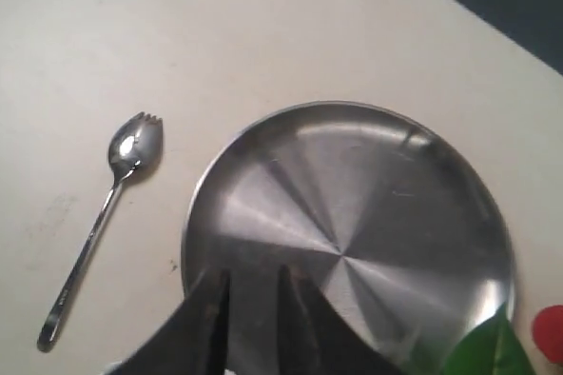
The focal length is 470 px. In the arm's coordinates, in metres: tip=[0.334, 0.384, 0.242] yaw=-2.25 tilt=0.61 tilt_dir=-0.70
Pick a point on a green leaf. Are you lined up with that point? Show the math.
Green leaf: pixel (492, 371)
Going straight down, the gripper lands at: (244, 298)
Gap right in the picture ≈ 0.160 m
Gap up in the picture ≈ -0.043 m
Picture right, in the arm's axes = (cos(yaw), sin(yaw)) = (cos(-2.25), sin(-2.25)) = (-0.628, -0.778)
Picture up, in the arm's axes = (-sin(yaw), cos(yaw)) = (0.778, -0.628)
Move = gap right × picture right + gap up × picture up = 0.160 × (-0.628, -0.778) + (-0.043) × (0.778, -0.628) = (-0.134, -0.097) m
Goal = tip + move = (0.334, 0.384) + (-0.134, -0.097) = (0.200, 0.287) m
Distance to move = √((-0.134)² + (-0.097)²) = 0.165 m
Lined up (within 0.02 m)? 0.165 ≥ 0.02, so no
